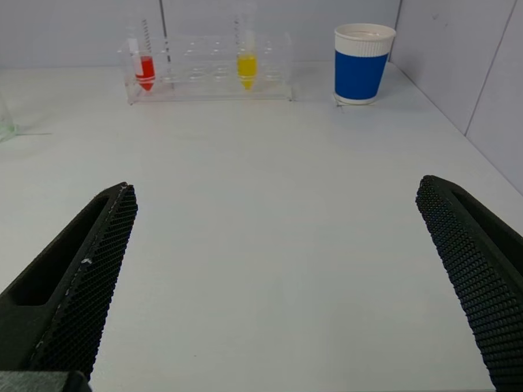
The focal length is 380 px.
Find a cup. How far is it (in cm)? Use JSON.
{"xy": [364, 39], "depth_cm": 46.0}
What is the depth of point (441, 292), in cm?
26.8
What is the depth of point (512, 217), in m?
0.33
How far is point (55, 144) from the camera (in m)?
0.45
